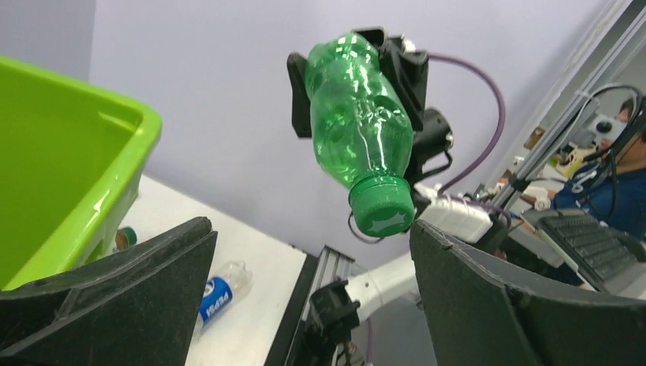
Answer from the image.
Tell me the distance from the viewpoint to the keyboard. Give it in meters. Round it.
0.59 metres.
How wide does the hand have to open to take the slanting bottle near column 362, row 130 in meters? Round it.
0.06 metres.
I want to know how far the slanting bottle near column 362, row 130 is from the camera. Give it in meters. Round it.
0.18 metres.
